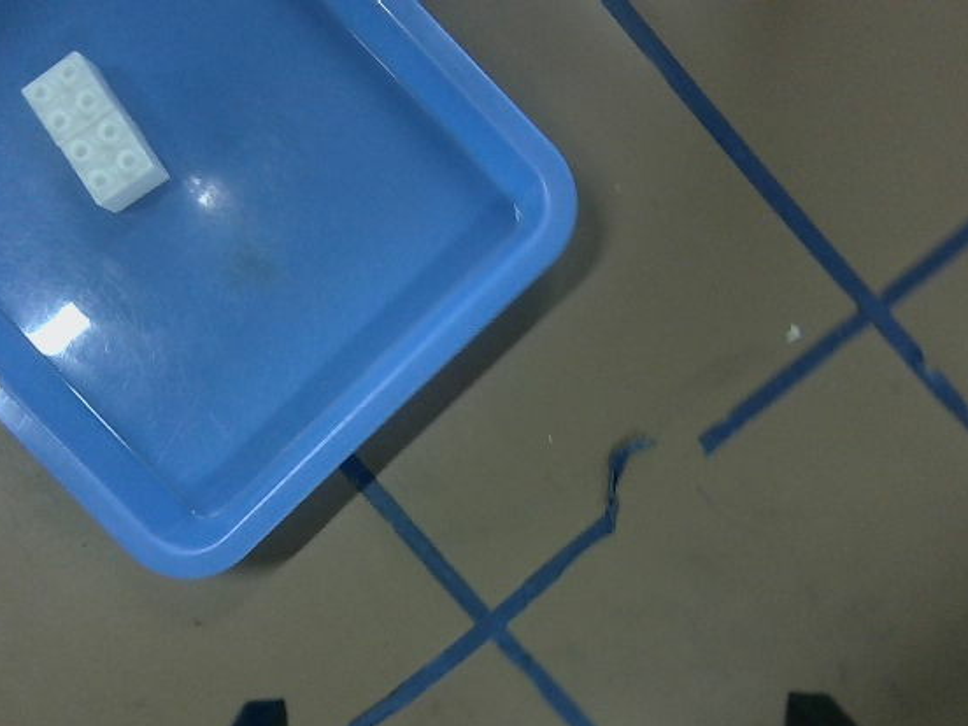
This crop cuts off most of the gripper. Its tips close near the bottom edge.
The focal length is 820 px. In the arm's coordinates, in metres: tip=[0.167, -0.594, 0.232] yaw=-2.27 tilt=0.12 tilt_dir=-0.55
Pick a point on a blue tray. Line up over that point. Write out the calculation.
Blue tray: at (193, 349)
Going straight down, the gripper lands at: (507, 544)
Error right in the image ≈ -0.150 m
Error up in the image ≈ 0.097 m
Image right, in the arm's axes = (cos(yaw), sin(yaw)) = (cos(-2.27), sin(-2.27)) = (-0.644, -0.765)
Image up, in the arm's axes = (-sin(yaw), cos(yaw)) = (0.765, -0.644)
Move = error right × image right + error up × image up = -0.150 × (-0.644, -0.765) + 0.097 × (0.765, -0.644) = (0.171, 0.052) m
New position = tip + move = (0.167, -0.594) + (0.171, 0.052) = (0.338, -0.542) m
Length of the move = √(0.171² + 0.052²) = 0.179 m
Already lined up (within 0.02 m)? 0.179 ≥ 0.02, so no
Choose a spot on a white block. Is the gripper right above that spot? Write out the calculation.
White block: at (72, 100)
Going straight down, the gripper lands at: (507, 544)
Error right in the image ≈ -0.195 m
Error up in the image ≈ 0.211 m
Image right, in the arm's axes = (cos(yaw), sin(yaw)) = (cos(-2.27), sin(-2.27)) = (-0.644, -0.765)
Image up, in the arm's axes = (-sin(yaw), cos(yaw)) = (0.765, -0.644)
Move = error right × image right + error up × image up = -0.195 × (-0.644, -0.765) + 0.211 × (0.765, -0.644) = (0.287, 0.013) m
New position = tip + move = (0.167, -0.594) + (0.287, 0.013) = (0.454, -0.581) m
Length of the move = √(0.287² + 0.013²) = 0.287 m
Lined up (within 0.02 m)? 0.287 ≥ 0.02, so no
